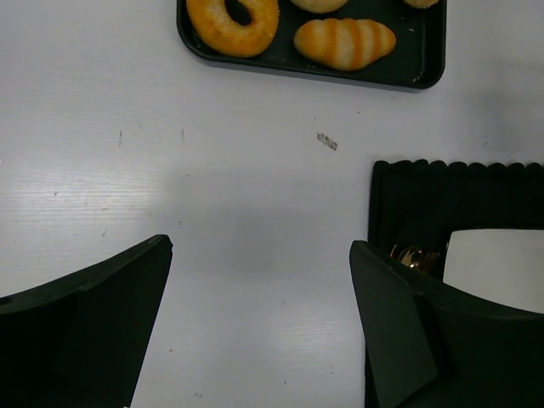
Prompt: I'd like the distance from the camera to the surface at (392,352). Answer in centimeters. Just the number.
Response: 9.8

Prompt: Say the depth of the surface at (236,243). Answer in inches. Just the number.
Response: 15.4

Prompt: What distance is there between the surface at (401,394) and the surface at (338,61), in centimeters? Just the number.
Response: 37.7

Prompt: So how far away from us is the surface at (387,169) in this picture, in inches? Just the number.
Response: 16.8

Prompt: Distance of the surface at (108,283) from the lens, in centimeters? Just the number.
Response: 9.4

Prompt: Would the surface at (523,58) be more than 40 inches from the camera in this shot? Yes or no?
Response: no

